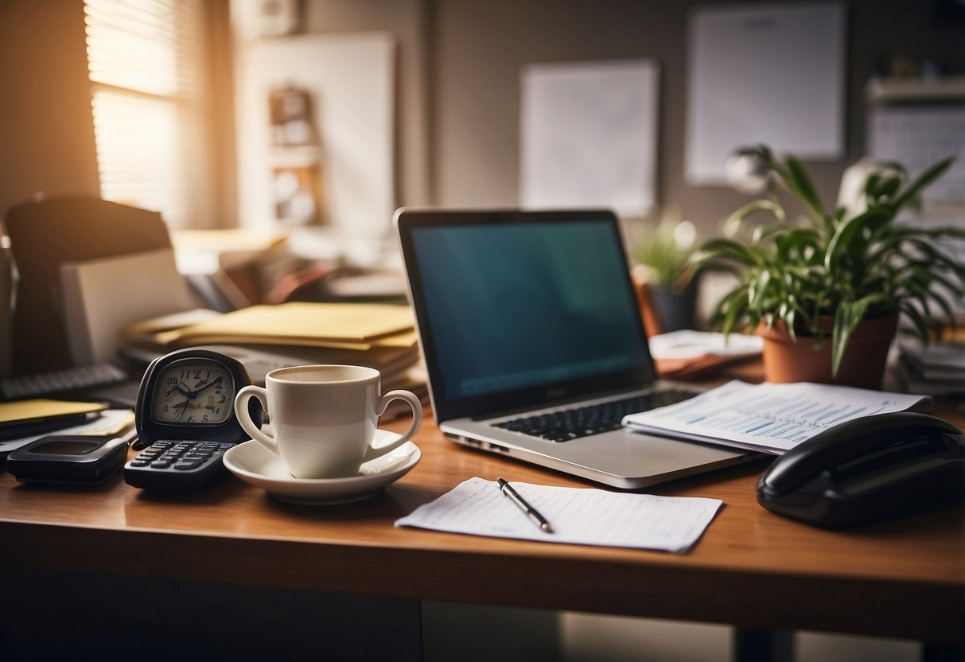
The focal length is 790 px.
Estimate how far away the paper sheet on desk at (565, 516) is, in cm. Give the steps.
Endpoints: (419, 506), (704, 531)
Real size ≈ 21.8 cm
Size in pixels = √((704 − 419)² + (531 − 506)²) = 286 px
Distance from the camera = focal length × real size / size in pixels = 790 × 21.8 / 286 = 60.2 cm
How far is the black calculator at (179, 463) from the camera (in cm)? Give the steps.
Endpoints: (123, 468), (224, 468)
Real size ≈ 8.4 cm
Size in pixels = 224 − 123 = 101 px
Distance from the camera = focal length × real size / size in pixels = 790 × 8.4 / 101 = 65.7 cm
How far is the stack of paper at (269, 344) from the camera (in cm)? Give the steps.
Endpoints: (123, 338), (417, 338)
Real size ≈ 36.9 cm
Size in pixels = 417 − 123 = 294 px
Distance from the camera = focal length × real size / size in pixels = 790 × 36.9 / 294 = 99.2 cm
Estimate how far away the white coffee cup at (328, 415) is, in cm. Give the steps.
Endpoints: (234, 412), (423, 412)
Real size ≈ 15.1 cm
Size in pixels = 423 − 234 = 189 px
Distance from the camera = focal length × real size / size in pixels = 790 × 15.1 / 189 = 63.1 cm
